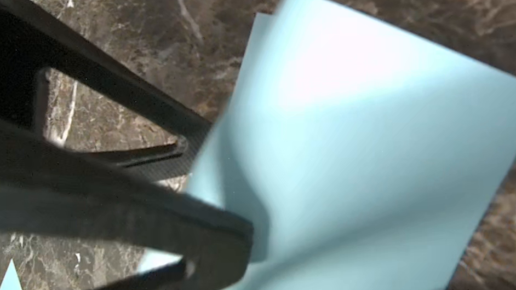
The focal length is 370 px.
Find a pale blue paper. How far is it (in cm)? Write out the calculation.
Location: (368, 137)
Opposite edges: (191, 173), (444, 289)
Apparent size = √((444 - 191)² + (289 - 173)²) = 278 px
Actual size ≈ 7.9 cm
Distance from the camera = focal length × actual size / apparent size = 370 × 7.9 / 278 = 10.5 cm
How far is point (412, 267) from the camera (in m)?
0.10
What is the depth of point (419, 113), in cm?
9.7
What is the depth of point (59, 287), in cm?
20.8
